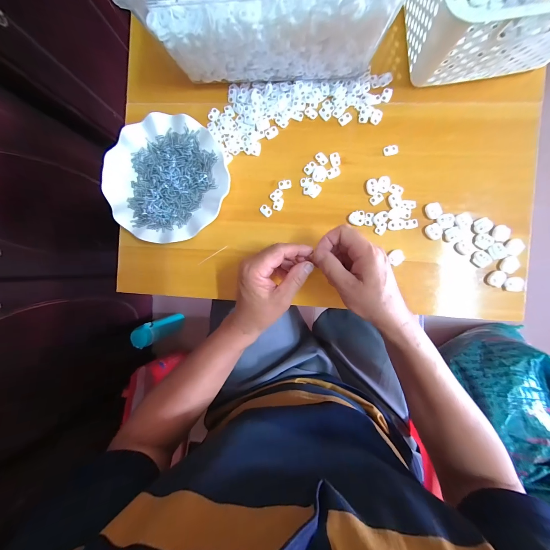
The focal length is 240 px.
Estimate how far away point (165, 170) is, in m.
0.36
